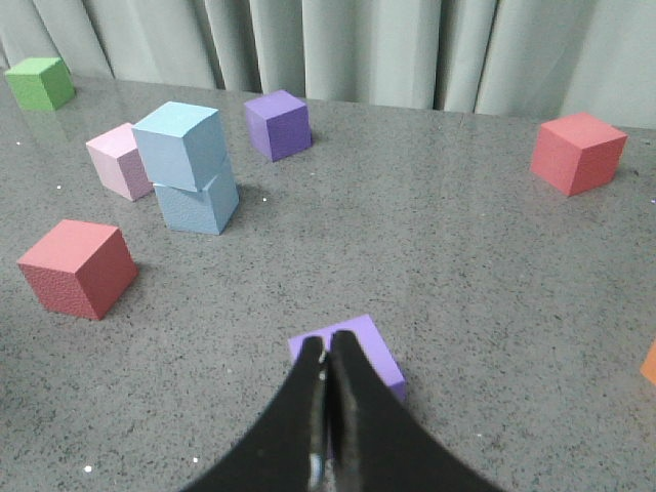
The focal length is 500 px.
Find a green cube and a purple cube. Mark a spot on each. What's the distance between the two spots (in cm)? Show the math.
Green cube: pixel (40, 83), depth ≈ 76.7 cm
Purple cube: pixel (373, 345), depth ≈ 34.0 cm
Difference in the image plane ≈ 55.1 cm
Depth difference = 76.7 − 34.0 = 42.7 cm
Distance = √(difference in the image plane² + depth difference²) = √(55.1² + 42.7²) = 69.7 cm
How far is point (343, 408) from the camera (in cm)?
8.4
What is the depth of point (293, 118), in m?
0.628
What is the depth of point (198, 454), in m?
0.353
